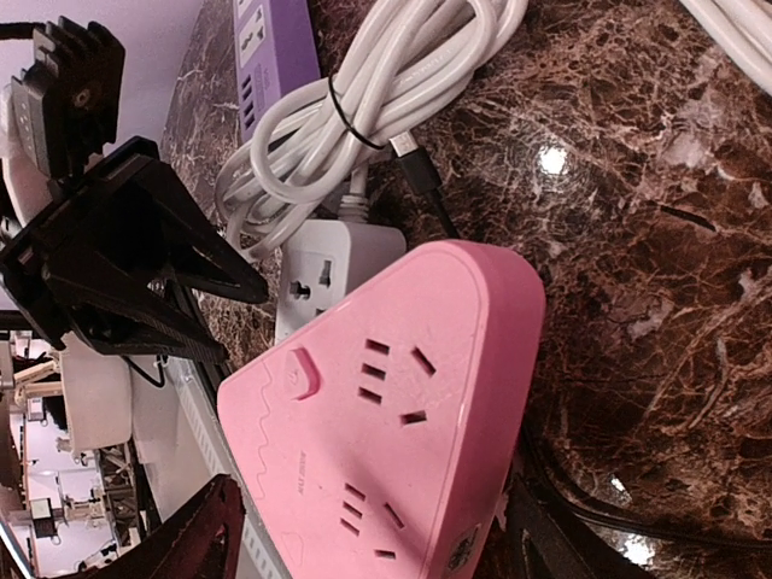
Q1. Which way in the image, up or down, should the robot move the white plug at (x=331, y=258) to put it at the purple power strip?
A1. Up.

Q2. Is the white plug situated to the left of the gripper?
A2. Yes.

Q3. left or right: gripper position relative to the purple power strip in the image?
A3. Right.

